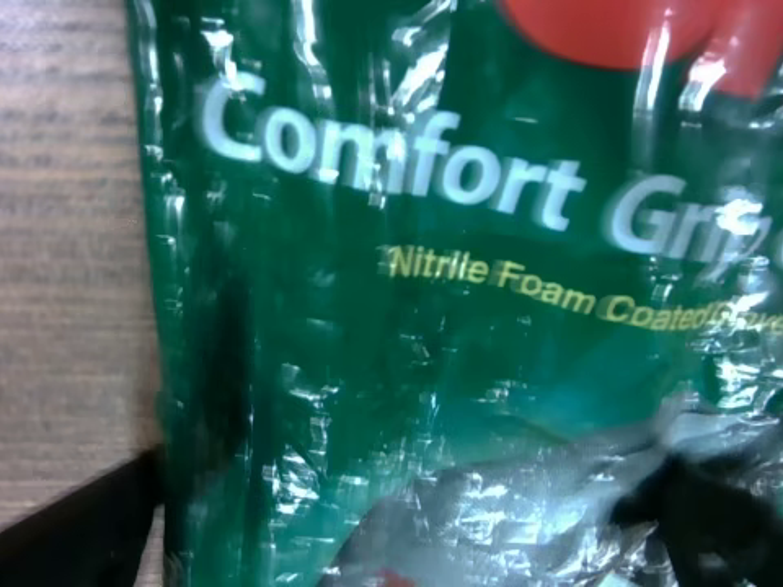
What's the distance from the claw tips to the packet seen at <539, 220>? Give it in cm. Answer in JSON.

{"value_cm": 5.3}

